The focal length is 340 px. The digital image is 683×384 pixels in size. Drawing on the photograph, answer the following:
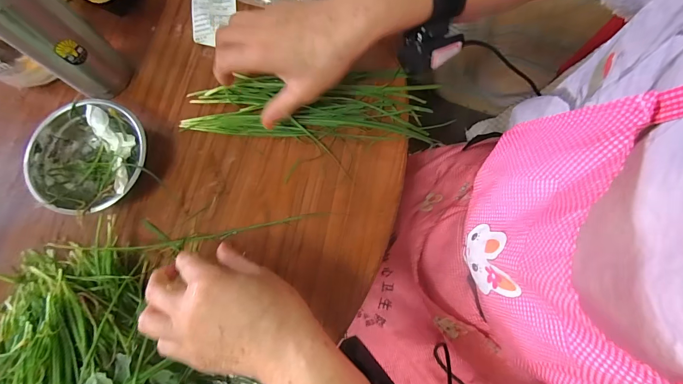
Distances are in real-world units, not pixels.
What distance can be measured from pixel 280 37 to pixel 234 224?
0.653ft

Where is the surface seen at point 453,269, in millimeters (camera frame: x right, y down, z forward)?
(145, 102, 449)

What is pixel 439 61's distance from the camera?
35.9 cm

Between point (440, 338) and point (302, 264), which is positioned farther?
point (440, 338)

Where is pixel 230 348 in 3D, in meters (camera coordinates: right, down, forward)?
(-0.082, 0.115, 0.252)

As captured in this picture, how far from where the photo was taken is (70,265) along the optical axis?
0.35 m

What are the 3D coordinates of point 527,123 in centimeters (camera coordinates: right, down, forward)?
(16.6, -6.1, 30.9)

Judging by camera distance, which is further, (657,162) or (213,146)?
(213,146)

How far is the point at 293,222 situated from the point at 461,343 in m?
0.31

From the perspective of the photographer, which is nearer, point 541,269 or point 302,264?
point 541,269

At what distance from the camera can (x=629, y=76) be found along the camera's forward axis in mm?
237

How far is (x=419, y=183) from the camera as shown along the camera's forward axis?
574mm

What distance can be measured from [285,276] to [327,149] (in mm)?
148

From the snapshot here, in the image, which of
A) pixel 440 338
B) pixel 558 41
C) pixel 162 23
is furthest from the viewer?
pixel 558 41

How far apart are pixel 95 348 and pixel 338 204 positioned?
26.5cm

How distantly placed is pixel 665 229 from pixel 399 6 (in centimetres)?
24.8

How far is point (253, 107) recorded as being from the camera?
1.314 ft

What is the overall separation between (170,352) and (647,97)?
1.234 ft

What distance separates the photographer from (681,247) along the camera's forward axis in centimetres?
18.4

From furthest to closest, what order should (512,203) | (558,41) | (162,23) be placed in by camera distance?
(558,41)
(162,23)
(512,203)

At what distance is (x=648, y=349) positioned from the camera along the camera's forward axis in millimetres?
203

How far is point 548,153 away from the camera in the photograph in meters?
0.27

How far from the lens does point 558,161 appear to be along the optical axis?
10.22 inches
